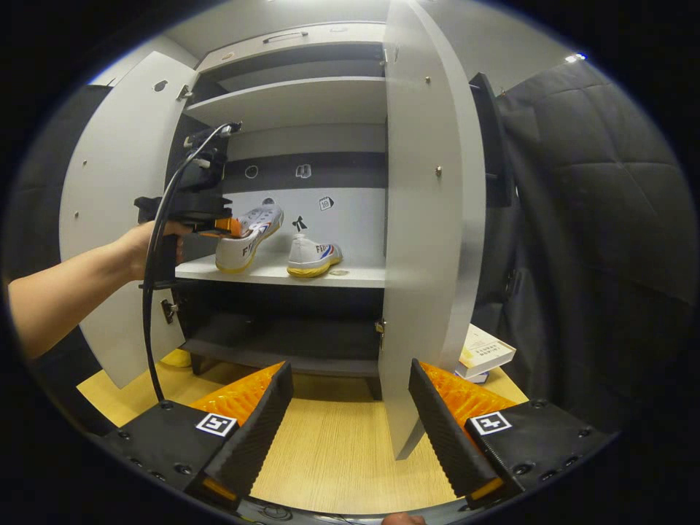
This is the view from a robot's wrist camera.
what depth is the gripped shoe at pixel (248, 237) at
(in centimeters) Just the number.
Answer: 36.5
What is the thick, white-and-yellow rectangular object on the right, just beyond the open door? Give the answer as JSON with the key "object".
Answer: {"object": "book"}
Am I right that the point at (327, 383) is closer to the camera than the point at (467, 166), or not? Yes or no?
Answer: No
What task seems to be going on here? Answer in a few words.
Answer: handling shoes in a cabinet
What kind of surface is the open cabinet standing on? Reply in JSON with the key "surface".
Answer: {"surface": "light wood-look surface"}
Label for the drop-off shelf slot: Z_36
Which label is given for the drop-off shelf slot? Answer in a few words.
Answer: Z_36
